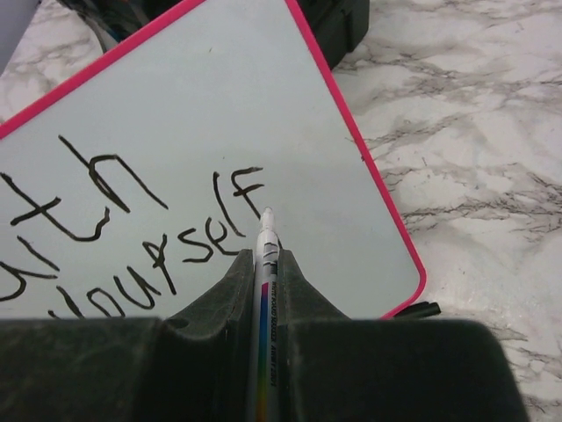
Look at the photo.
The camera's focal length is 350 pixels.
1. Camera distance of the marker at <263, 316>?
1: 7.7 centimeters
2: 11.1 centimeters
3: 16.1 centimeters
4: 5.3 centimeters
2
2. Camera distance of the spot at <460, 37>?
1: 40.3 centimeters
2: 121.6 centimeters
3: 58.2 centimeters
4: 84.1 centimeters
1
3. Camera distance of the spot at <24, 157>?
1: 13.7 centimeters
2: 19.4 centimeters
2
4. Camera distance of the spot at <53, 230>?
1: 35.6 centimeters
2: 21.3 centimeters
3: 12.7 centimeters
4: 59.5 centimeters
2
